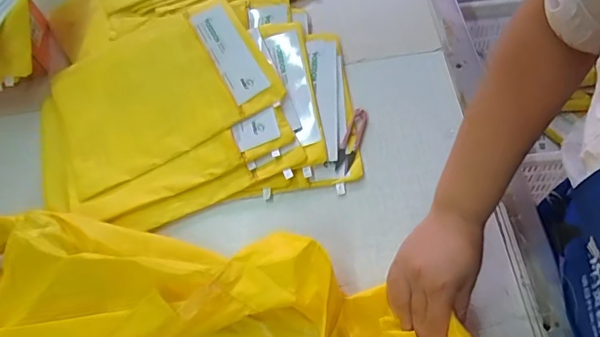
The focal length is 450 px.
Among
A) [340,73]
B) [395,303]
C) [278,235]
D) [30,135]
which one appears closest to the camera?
[395,303]

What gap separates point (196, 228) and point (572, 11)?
1.535 feet

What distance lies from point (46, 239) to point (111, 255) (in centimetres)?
8.2

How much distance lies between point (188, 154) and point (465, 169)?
373 millimetres

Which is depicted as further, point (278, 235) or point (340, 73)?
point (340, 73)

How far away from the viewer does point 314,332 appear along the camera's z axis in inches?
19.46

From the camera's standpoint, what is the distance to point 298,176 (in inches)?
22.76

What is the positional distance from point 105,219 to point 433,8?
585mm

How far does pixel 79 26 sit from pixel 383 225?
2.017 ft

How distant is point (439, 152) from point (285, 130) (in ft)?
0.676

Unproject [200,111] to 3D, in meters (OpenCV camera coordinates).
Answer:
(-0.139, -0.081, 0.653)

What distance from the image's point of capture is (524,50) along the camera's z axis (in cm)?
37.9

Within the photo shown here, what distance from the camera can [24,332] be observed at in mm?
510

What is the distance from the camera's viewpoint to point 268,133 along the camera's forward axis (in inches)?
24.01

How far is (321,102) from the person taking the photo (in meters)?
0.631

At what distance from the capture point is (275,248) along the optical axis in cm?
49.9

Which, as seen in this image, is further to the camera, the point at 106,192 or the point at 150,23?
the point at 150,23

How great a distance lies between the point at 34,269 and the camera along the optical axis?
52.8cm

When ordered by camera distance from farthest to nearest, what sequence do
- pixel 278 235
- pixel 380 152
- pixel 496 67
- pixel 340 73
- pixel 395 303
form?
pixel 340 73, pixel 380 152, pixel 278 235, pixel 395 303, pixel 496 67

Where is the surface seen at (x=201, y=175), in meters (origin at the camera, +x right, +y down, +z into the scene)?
(-0.127, 0.008, 0.606)

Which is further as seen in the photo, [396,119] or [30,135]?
[30,135]

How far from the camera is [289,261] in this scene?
47.6 centimetres

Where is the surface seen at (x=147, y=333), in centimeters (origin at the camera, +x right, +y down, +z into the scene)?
(-14.8, 16.2, 47.4)
